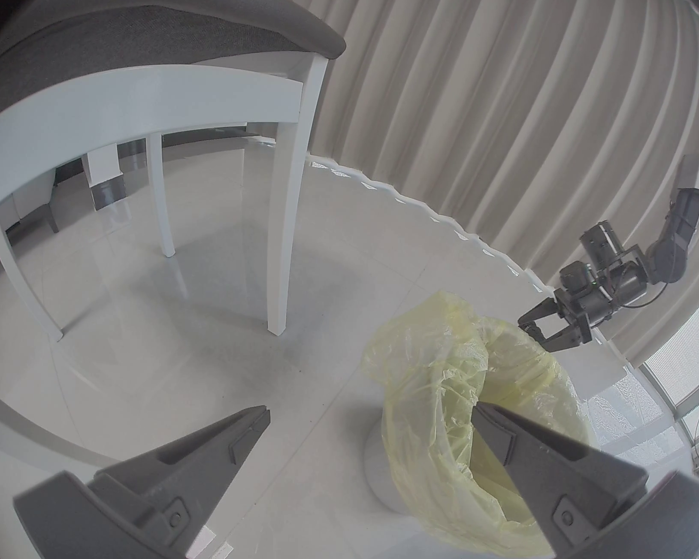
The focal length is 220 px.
| the spot at (201, 335) distance to camera | 0.376 m. |
| larger camera distance the spot at (251, 465) or the spot at (238, 315) | The spot at (238, 315). |
| the spot at (268, 156) camera depth | 1.337 m. |
| camera depth of the spot at (219, 231) | 0.621 m. |
